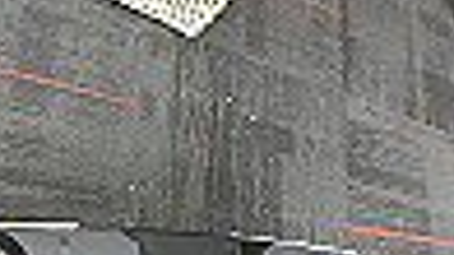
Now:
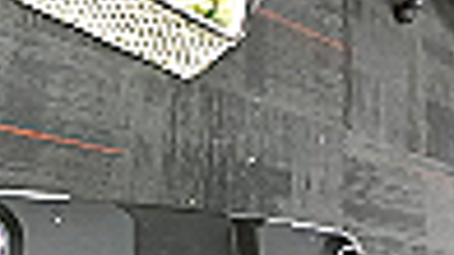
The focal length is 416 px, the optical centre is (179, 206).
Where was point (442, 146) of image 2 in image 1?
[442, 114]
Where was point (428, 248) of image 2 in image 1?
[430, 211]
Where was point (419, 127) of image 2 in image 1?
[418, 95]
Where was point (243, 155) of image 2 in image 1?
[246, 112]
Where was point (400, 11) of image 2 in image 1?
out of view
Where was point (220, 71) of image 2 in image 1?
[222, 32]
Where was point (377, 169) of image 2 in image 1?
[377, 133]
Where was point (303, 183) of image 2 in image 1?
[306, 142]
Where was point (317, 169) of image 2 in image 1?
[318, 129]
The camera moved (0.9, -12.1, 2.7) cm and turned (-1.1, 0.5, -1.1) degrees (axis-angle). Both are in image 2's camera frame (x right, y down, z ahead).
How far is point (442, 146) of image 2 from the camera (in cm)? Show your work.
Match in image 1: (442, 114)
Lens distortion: small
With the camera's turn undone = (442, 114) rotated by (1.1, -0.5, 1.1) degrees = (440, 111)
Disparity in y = 111 − 146 = -35 px
Pixels from centre = 111 − 206 = -95 px
Depth = (focal length × move down − pixels from centre × move ahead) / disparity = (416 × (-12.1) − (-95) × 2.7) / (-35) = (-5033.6 − (-256.5)) / (-35) = -4777.1 / (-35) = 136.5 cm
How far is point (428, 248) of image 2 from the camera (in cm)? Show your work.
Match in image 1: (430, 211)
Lens distortion: small
With the camera's turn undone = (430, 211) rotated by (1.1, -0.5, 1.1) degrees = (425, 208)
Disparity in y = 208 − 248 = -40 px
Pixels from centre = 208 − 206 = 2 px
Depth = (focal length × move down − pixels from centre × move ahead) / disparity = (416 × (-12.1) − 2 × 2.7) / (-40) = (-5033.6 − 5.4) / (-40) = -5039 / (-40) = 126.0 cm
